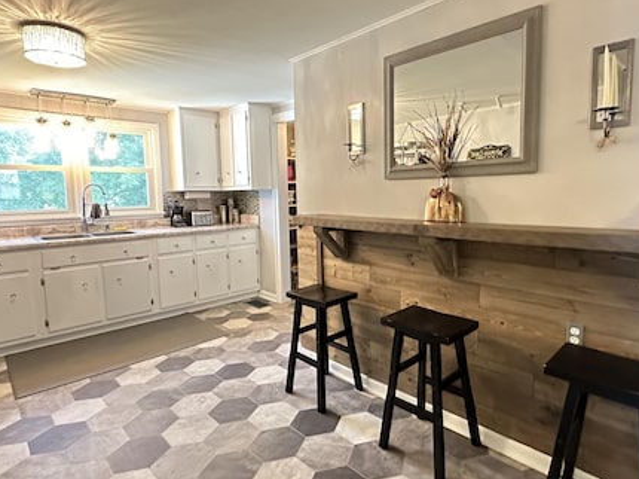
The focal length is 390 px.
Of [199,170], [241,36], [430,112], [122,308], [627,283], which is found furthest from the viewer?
[199,170]

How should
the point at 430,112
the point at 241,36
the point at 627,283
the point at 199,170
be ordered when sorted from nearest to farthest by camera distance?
the point at 627,283 → the point at 430,112 → the point at 241,36 → the point at 199,170

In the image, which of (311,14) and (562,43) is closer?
(562,43)

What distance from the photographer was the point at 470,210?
1946 millimetres

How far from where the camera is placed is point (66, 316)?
3679 mm

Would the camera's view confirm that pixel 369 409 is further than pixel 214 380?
No

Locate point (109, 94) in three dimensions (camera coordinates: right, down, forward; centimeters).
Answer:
(-205, -144, 401)

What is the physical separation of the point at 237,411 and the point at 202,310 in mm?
2245

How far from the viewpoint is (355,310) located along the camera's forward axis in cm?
268

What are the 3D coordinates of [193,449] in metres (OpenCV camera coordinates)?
(-0.64, 1.09, 2.13)

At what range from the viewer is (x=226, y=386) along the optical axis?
9.13 feet

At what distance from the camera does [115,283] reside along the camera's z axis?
3.91 metres

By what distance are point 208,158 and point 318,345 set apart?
3.18m

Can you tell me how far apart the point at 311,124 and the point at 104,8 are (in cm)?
136

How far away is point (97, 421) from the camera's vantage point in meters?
2.44

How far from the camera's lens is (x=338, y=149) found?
2.70m

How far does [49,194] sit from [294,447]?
367cm

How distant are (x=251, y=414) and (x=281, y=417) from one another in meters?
0.19

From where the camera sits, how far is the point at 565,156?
5.22 ft

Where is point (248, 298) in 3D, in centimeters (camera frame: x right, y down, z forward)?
(-84, 71, 491)

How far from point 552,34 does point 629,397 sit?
1.44m

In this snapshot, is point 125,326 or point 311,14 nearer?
point 311,14

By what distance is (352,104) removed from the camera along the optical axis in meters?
2.52
